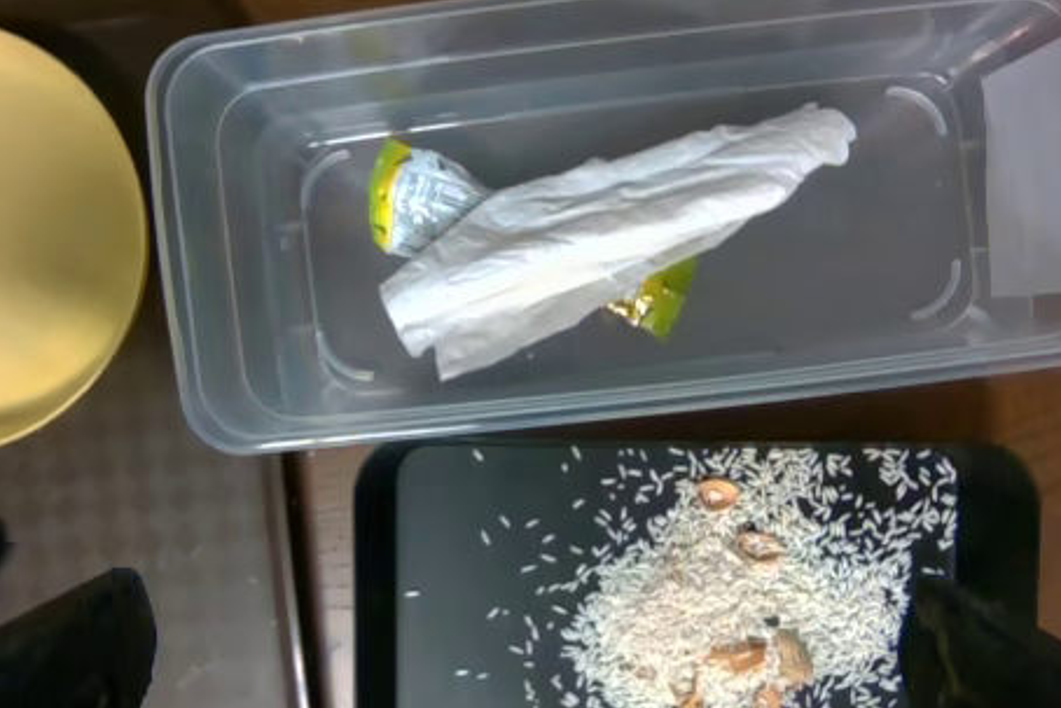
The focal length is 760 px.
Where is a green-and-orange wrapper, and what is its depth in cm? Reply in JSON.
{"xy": [412, 185], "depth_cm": 30.9}
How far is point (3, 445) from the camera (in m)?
0.344
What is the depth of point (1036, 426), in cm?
33.5
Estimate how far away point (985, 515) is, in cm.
32.9
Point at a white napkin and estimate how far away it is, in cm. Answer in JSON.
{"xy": [592, 211], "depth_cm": 29.6}
